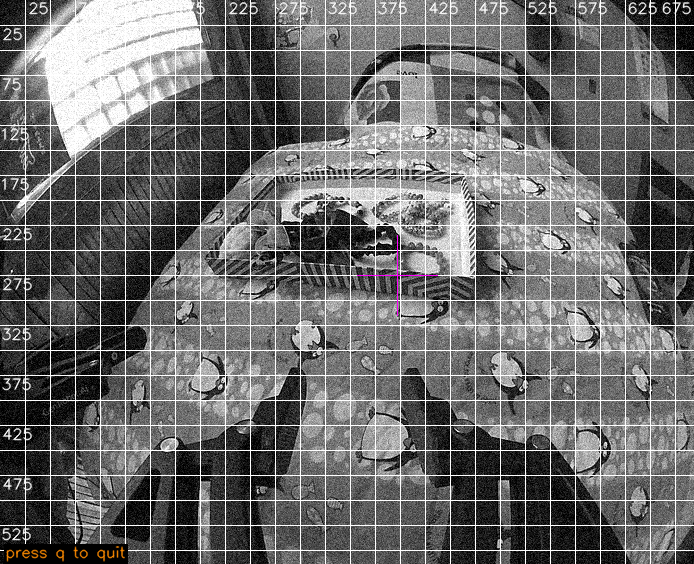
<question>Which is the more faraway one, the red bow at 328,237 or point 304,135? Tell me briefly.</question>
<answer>The farther one is point 304,135.</answer>
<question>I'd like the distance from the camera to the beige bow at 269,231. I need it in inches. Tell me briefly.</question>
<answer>11.8 inches from the camera.</answer>
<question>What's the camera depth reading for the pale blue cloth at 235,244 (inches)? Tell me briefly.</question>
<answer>About 11.9 inches.</answer>
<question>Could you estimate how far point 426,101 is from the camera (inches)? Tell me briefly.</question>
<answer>The depth is 18.5 inches.</answer>
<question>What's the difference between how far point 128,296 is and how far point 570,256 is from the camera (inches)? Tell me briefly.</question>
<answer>Just about 5.9 inches.</answer>
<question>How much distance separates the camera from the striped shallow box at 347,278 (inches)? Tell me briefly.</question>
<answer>The striped shallow box at 347,278 sits about 10.6 inches away.</answer>
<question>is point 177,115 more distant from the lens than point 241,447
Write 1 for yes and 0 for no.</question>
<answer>1</answer>
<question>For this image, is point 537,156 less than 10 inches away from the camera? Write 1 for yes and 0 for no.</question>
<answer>0</answer>
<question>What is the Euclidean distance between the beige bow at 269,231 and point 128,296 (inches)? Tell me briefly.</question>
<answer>Close to 15.1 inches.</answer>
